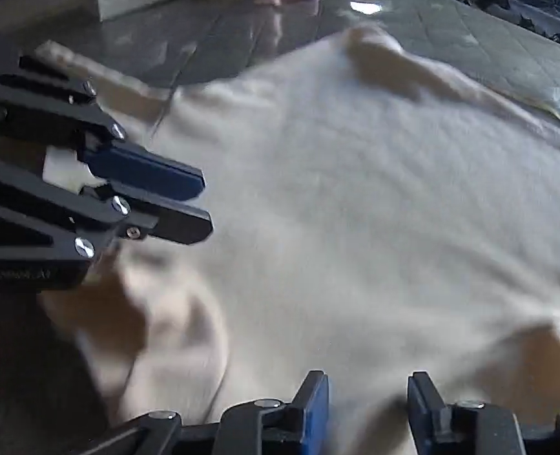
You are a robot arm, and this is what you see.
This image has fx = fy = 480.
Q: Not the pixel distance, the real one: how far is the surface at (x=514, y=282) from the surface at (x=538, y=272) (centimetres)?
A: 1.7cm
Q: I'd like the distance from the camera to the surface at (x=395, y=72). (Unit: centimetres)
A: 36.4cm
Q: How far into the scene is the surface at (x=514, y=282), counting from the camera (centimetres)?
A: 21.5cm
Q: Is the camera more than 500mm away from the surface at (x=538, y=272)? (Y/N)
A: N
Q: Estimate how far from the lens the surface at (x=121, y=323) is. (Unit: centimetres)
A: 18.5cm
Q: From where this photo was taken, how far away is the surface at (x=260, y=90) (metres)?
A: 0.342m
